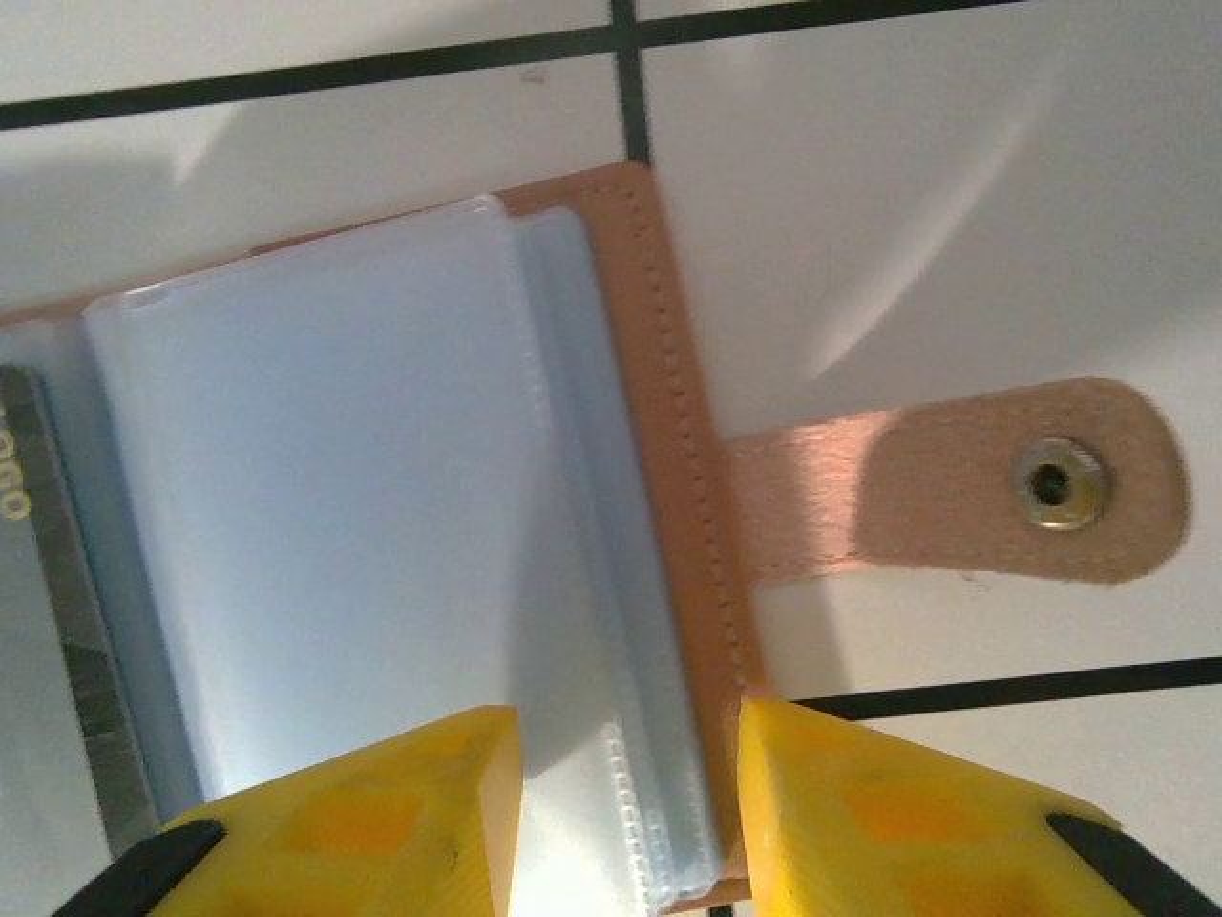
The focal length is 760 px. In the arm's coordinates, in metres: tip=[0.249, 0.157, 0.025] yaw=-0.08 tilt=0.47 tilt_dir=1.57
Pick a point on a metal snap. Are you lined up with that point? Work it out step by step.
Metal snap: at (1062, 486)
Going straight down, the gripper lands at: (629, 718)
Offset right in the image ~ 0.063 m
Offset up in the image ~ 0.031 m
Image right, in the arm's axes = (cos(yaw), sin(yaw)) = (cos(-0.08), sin(-0.08)) = (0.997, -0.080)
Image up, in the arm's axes = (-sin(yaw), cos(yaw)) = (0.080, 0.997)
Move = offset right * image right + offset up * image up = 0.063 * (0.997, -0.080) + 0.031 * (0.080, 0.997) = (0.065, 0.026) m
Goal = tip + move = (0.249, 0.157) + (0.065, 0.026) = (0.314, 0.183) m
Length of the move = sqrt(0.065**2 + 0.026**2) = 0.070 m
Lined up (within 0.02 m)? 0.070 >= 0.02, so no
